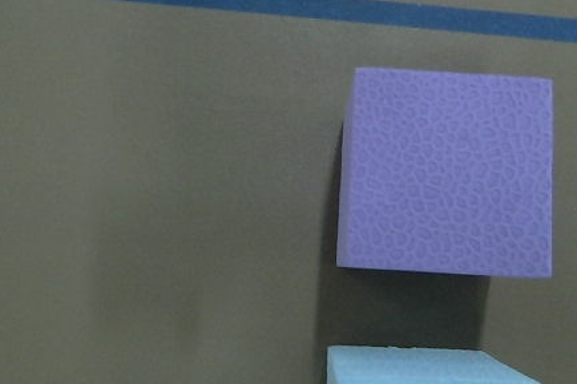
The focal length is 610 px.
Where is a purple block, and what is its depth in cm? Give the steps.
Pixel: (444, 170)
Endpoints: (443, 272), (454, 73)
Span in the image = √((454 − 443)² + (272 − 73)²) = 199 px
Real span ≈ 6.0 cm
Depth = focal length × real span / span in the image = 610 × 6.0 / 199 = 18.4 cm
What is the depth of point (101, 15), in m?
0.25
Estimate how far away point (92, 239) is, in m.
0.24
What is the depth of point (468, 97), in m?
0.19
